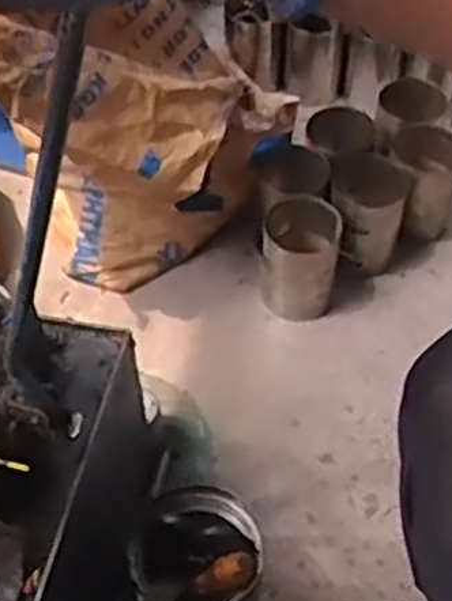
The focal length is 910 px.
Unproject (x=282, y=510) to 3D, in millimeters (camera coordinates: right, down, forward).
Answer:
(61, 228, 975)

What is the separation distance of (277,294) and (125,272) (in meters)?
0.20

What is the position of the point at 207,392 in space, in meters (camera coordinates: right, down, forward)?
(-0.022, 0.108, 1.059)

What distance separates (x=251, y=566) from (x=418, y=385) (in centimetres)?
29.8

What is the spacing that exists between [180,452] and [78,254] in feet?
0.97

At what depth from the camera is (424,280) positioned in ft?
3.81

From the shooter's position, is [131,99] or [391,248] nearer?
[131,99]

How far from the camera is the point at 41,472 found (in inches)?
29.69

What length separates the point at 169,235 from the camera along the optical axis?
115.3 centimetres

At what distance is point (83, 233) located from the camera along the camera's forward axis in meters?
1.15

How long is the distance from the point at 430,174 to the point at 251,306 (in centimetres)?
27.9

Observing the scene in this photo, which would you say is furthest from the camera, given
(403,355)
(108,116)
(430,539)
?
(403,355)

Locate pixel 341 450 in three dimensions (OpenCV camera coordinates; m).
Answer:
(0.129, 0.168, 1.010)

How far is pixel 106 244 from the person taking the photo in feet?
3.71

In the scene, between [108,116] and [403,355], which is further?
[403,355]

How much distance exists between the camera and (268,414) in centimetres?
104.4

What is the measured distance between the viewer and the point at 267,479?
39.36 inches

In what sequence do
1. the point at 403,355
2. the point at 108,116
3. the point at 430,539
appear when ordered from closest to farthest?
the point at 430,539 < the point at 108,116 < the point at 403,355

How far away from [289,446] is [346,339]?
0.522ft

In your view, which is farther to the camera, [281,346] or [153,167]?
[281,346]

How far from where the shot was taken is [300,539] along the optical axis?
956 mm

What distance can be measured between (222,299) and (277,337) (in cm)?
9.4

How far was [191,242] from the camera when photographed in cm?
116.7
